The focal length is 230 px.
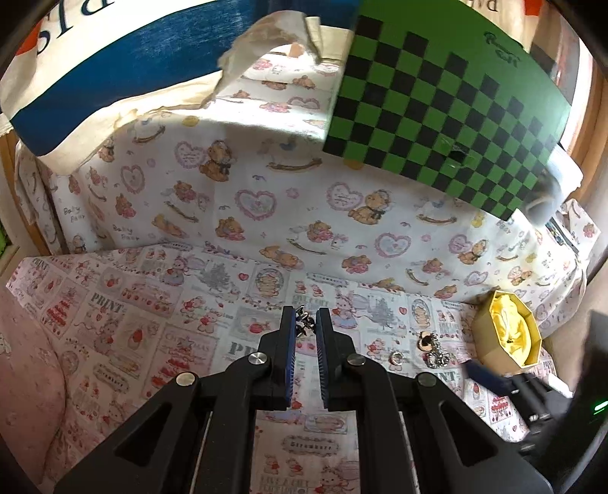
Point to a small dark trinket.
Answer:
[304, 323]

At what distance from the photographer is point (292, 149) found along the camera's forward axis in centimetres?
15.8

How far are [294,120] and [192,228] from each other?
147 mm

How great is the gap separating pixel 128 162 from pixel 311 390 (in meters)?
0.26

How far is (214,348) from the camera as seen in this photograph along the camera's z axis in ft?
0.56

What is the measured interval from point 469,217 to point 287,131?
0.17m

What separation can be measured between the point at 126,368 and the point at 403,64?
29.1cm

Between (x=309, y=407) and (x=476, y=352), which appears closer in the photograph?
(x=309, y=407)

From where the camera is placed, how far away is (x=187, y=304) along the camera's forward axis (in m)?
0.19

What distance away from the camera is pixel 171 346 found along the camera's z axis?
0.537ft

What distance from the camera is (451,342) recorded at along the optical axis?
217 mm

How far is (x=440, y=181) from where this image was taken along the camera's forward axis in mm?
137

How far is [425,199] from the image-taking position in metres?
0.17

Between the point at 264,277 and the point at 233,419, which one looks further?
the point at 264,277

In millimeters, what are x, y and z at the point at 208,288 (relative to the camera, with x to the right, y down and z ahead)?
(-91, 33, 211)

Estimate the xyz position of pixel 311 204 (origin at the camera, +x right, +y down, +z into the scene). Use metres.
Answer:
(0.007, -0.040, 0.189)

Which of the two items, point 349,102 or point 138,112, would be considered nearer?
point 349,102

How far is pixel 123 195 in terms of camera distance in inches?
7.52
